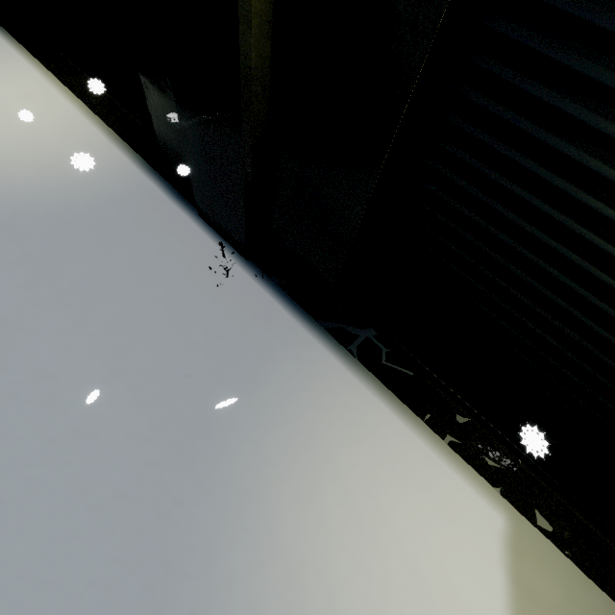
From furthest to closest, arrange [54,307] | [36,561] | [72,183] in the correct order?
[72,183] → [54,307] → [36,561]

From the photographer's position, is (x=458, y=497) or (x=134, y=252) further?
(x=134, y=252)

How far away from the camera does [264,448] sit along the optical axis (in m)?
2.61

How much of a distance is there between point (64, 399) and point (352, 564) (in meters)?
2.64

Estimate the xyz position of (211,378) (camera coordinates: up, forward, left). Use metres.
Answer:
(-0.65, 2.82, 0.88)

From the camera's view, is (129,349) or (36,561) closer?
(36,561)

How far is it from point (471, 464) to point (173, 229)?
402cm

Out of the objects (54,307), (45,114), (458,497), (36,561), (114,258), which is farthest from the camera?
(45,114)

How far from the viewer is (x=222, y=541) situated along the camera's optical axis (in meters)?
2.26

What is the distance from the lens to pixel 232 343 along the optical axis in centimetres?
303

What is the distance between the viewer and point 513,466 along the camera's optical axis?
2986 mm

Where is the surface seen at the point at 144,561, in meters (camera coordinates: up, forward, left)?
(-1.77, 2.15, 1.14)

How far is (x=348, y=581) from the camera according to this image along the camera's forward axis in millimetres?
2244

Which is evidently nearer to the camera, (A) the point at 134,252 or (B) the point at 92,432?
(B) the point at 92,432

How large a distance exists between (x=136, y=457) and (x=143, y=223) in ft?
8.30

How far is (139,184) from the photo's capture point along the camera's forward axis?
12.8 ft

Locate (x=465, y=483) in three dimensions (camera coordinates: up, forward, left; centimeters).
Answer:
(-155, 270, -139)

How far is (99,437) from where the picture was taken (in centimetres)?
247

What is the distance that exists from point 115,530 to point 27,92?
231 inches

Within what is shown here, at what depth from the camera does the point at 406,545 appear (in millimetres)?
2420

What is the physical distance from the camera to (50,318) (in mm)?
2877

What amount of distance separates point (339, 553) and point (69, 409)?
244 centimetres

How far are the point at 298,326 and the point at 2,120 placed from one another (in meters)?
4.85
